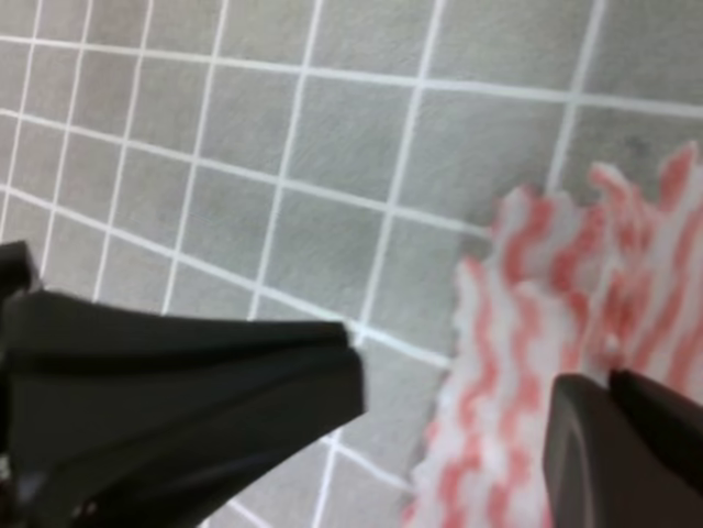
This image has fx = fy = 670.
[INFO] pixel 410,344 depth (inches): 7.9
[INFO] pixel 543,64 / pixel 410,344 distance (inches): 3.4
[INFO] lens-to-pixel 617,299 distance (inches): 6.4
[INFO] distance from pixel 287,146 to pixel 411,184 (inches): 2.2
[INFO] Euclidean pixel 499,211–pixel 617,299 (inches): 1.6
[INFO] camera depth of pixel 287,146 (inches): 9.3
